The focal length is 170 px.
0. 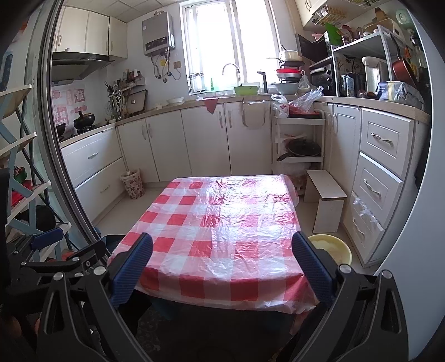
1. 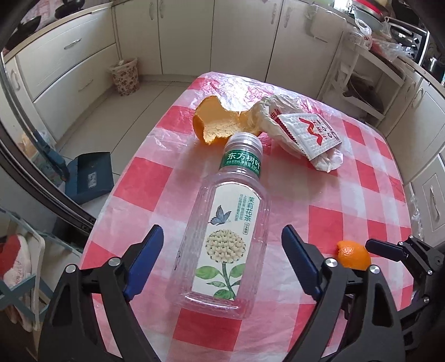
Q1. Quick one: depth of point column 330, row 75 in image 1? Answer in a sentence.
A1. Point column 330, row 75 in image 1 lies at roughly 71.7 centimeters from the camera.

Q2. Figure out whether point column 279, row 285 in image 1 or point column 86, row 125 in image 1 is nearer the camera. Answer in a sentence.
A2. Of point column 86, row 125 in image 1 and point column 279, row 285 in image 1, the lower depth value goes to point column 279, row 285 in image 1.

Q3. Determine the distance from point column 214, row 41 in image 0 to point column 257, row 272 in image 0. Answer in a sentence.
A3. The direct distance between point column 214, row 41 in image 0 and point column 257, row 272 in image 0 works out to 200.5 centimeters.

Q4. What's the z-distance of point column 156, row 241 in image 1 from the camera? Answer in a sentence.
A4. The z-distance from the camera to point column 156, row 241 in image 1 is 9.9 centimeters.

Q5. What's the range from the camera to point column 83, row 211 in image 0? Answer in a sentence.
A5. Relative to the camera, point column 83, row 211 in image 0 sits at a depth of 50.1 centimeters.

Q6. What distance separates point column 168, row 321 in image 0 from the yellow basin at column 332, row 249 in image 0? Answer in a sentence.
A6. As the crow flies, point column 168, row 321 in image 0 to the yellow basin at column 332, row 249 in image 0 is 71.9 centimeters.

